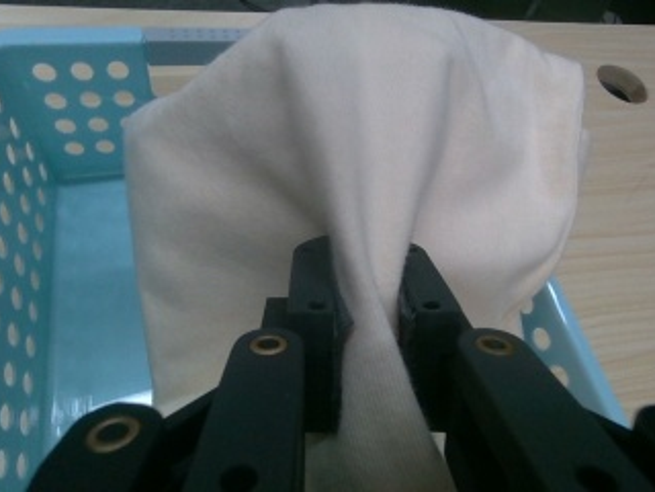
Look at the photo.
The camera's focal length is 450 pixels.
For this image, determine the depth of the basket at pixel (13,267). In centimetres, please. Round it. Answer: 17 cm
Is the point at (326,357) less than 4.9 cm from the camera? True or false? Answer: False
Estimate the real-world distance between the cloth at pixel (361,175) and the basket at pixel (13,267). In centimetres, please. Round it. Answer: 16 cm
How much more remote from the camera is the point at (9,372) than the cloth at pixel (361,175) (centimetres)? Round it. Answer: 7 cm
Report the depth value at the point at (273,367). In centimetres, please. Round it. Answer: 7 cm
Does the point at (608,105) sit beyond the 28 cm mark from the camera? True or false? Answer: True
